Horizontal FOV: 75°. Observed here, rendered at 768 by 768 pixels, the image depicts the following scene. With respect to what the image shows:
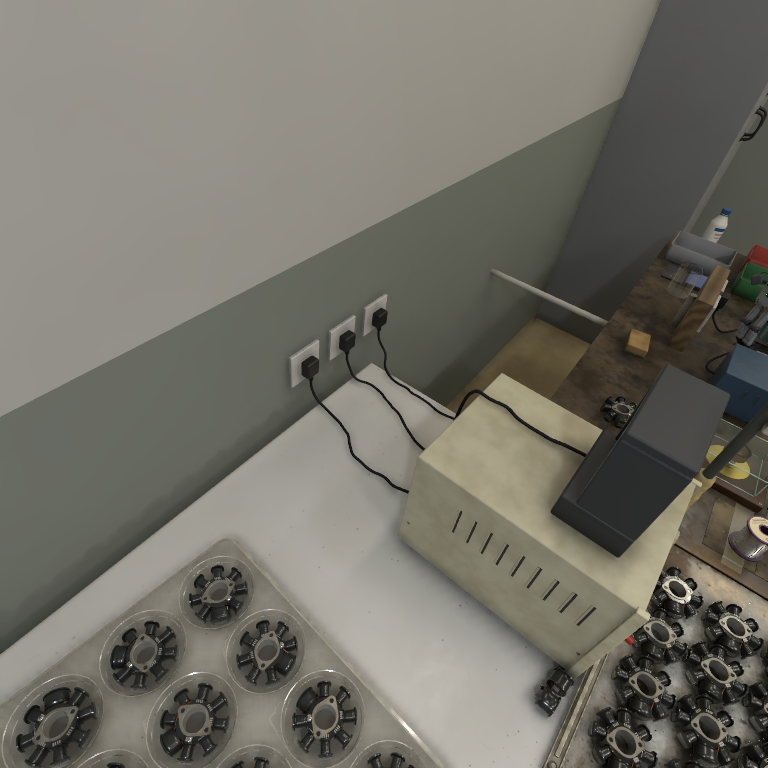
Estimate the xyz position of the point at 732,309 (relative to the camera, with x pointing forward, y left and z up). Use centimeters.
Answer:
(159.6, -111.5, 23.8)

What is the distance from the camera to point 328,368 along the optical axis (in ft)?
3.819

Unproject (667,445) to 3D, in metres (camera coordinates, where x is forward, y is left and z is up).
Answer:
(0.533, -0.303, -0.066)

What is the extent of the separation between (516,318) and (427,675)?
196.6 centimetres

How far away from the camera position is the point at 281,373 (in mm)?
1015

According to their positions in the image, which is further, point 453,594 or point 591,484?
point 453,594

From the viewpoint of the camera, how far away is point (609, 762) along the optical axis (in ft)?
2.233

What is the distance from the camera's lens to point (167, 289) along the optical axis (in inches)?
26.93

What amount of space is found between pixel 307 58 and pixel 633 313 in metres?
1.222

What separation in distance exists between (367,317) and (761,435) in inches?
38.74

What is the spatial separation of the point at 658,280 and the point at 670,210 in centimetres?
64.6

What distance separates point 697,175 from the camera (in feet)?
6.523

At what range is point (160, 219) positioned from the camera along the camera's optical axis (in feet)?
2.043

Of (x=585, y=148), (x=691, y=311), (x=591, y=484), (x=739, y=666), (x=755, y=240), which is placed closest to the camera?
(x=591, y=484)

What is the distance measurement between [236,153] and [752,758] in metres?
1.107

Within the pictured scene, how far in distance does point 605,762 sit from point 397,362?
1.027m

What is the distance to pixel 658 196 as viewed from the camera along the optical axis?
210.8cm

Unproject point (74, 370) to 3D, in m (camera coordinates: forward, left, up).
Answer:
(0.630, 0.391, 0.017)

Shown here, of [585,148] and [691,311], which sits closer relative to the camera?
[691,311]

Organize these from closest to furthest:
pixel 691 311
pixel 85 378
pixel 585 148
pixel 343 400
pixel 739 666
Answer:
pixel 85 378, pixel 739 666, pixel 343 400, pixel 691 311, pixel 585 148

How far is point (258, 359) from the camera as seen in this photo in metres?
0.929

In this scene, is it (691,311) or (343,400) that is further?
(691,311)

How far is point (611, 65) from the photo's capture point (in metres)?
1.722
